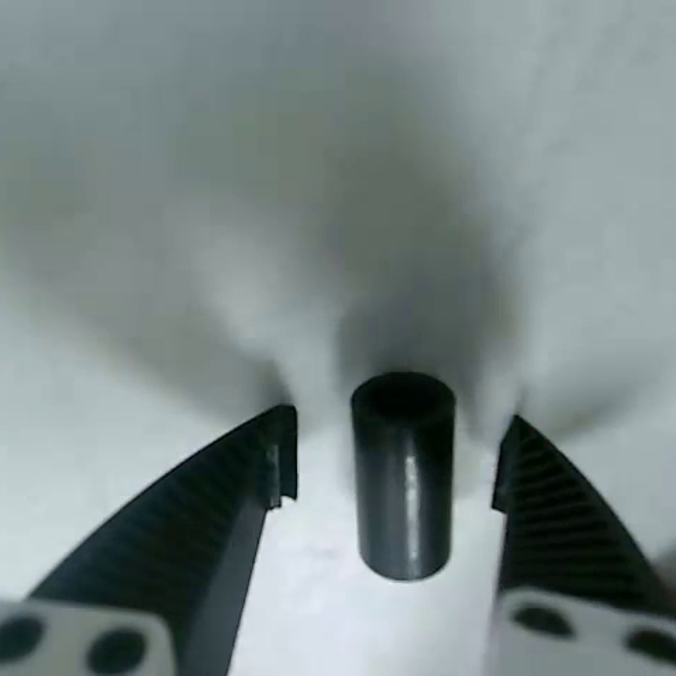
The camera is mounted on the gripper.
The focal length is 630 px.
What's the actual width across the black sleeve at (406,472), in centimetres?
1.7 cm, roughly.
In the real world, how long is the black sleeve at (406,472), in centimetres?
Estimated 3.9 cm.
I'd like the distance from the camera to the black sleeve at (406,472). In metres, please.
The black sleeve at (406,472) sits about 0.108 m away.
